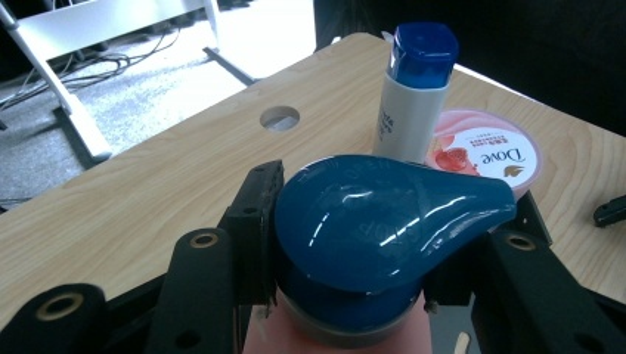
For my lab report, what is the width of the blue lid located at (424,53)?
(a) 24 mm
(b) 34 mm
(b) 34 mm
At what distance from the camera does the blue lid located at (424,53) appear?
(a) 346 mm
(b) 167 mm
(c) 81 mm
(b) 167 mm
